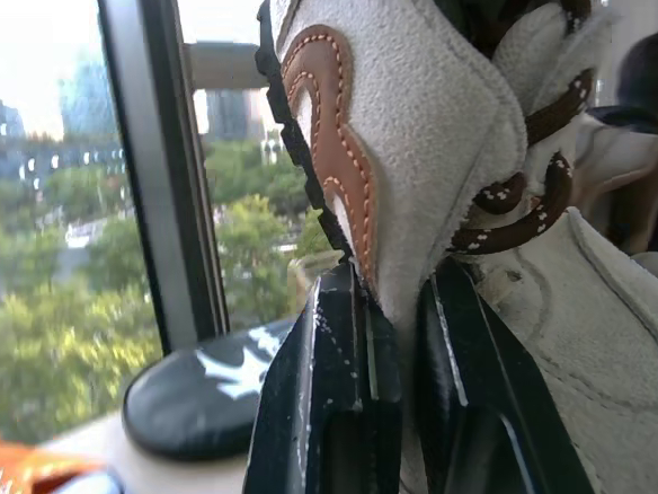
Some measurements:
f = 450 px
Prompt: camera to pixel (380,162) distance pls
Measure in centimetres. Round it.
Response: about 7 cm

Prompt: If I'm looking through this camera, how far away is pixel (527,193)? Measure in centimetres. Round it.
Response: about 8 cm

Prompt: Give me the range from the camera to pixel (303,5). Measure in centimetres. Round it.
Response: about 9 cm

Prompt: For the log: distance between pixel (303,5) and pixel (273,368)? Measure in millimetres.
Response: about 70 mm

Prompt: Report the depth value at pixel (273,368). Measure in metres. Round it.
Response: about 0.06 m

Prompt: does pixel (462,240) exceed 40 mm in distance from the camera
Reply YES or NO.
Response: YES

